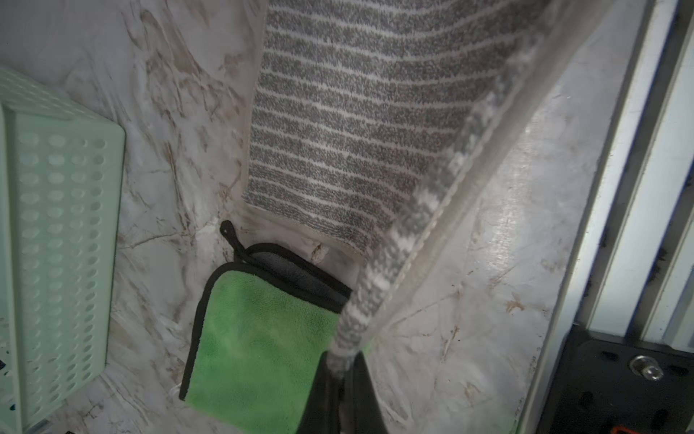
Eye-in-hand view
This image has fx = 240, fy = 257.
camera-to-point at column 404, row 394 distance - 21 cm
true distance the point at column 145, row 145 to the mint basket at column 56, row 225 - 9 cm
depth to the mint basket at column 56, row 225 - 21 cm
the point at column 496, row 389 / the point at column 404, row 394 distance - 7 cm
the point at column 315, row 331 observed depth - 20 cm
farther of the point at column 85, row 51 and the point at column 561, row 239 - the point at column 85, row 51
shallower of the point at column 496, row 389 and the point at column 145, row 145 - the point at column 496, row 389
